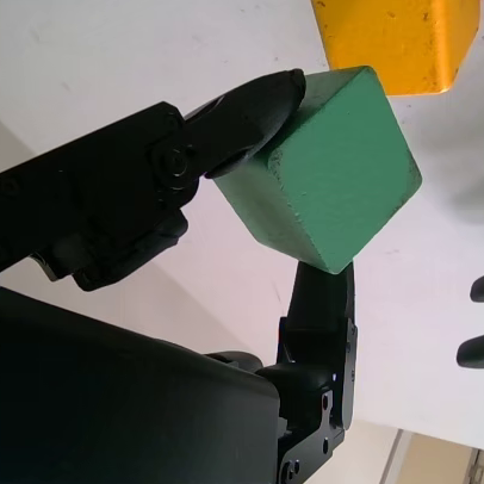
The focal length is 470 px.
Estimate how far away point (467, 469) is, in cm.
191.1
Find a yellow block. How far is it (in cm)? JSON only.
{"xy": [397, 28], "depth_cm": 16.1}
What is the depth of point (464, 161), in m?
0.306
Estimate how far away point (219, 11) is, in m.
0.306
